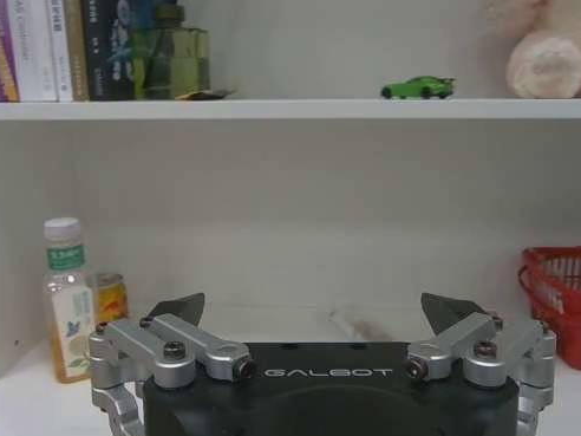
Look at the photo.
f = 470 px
the small bottle located at [71, 319] max extent:
20 centimetres
distance from the small bottle located at [71, 319] to the tiny green toy car located at [423, 88]:
49 centimetres
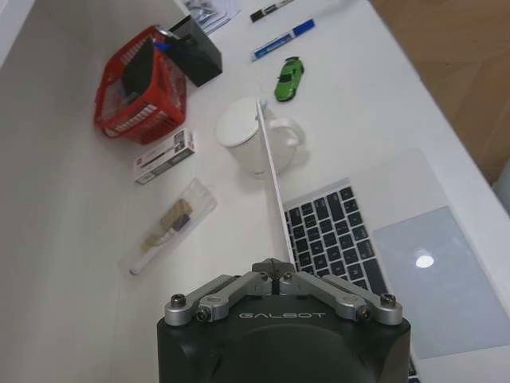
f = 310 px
the green toy car max extent:
8 centimetres
distance from the blue pen located at [301, 28] to the green toy car located at [292, 69]:
12 centimetres
